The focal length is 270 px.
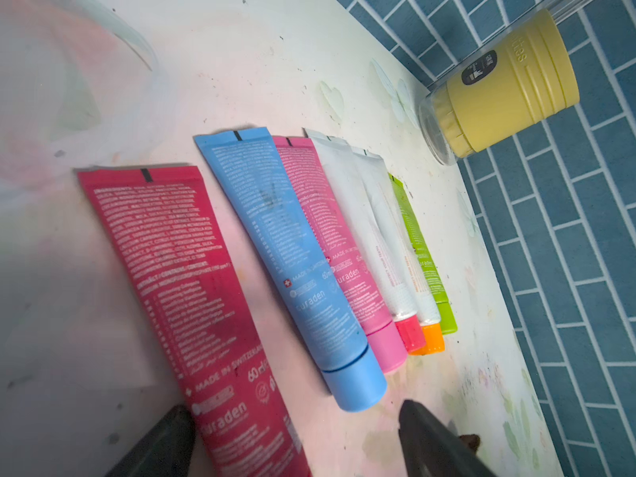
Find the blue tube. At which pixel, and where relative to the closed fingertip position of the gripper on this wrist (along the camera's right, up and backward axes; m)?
[295, 256], offset (-0.005, 0.045, -0.042)

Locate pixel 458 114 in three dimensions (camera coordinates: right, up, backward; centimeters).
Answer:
(19.2, 15.9, -39.3)

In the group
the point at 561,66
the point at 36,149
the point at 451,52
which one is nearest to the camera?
the point at 36,149

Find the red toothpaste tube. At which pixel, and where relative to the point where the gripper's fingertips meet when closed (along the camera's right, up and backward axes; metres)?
(179,280), offset (-0.044, 0.040, -0.001)

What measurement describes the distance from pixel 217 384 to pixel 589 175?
0.635 meters

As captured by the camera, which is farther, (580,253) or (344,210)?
(580,253)

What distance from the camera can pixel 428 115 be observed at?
42.0 cm

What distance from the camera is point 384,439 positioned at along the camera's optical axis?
0.166 metres

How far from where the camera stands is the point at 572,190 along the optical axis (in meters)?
0.492

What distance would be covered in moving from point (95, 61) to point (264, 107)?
9.3 centimetres

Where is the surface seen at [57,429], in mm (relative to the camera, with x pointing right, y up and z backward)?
(-75, -52, -69)

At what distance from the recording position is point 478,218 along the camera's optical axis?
1.902 ft

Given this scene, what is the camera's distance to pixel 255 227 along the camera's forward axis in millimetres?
133

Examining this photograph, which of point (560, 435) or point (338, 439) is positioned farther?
point (560, 435)

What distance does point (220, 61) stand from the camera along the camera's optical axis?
162mm

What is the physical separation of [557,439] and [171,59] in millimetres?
763

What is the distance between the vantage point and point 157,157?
11.6cm

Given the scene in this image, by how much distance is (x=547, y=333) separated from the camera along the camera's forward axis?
1.677 ft

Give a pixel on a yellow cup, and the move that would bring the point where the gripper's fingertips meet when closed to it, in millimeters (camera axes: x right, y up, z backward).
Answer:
[501,90], offset (236, 227, -269)

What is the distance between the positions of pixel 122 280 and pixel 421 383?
22.1 centimetres
